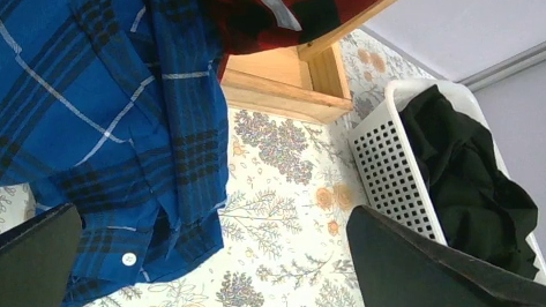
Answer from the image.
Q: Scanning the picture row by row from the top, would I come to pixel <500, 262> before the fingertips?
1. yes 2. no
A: 2. no
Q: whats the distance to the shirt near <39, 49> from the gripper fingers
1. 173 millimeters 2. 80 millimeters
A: 1. 173 millimeters
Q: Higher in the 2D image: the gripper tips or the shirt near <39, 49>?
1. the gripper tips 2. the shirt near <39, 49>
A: 2. the shirt near <39, 49>
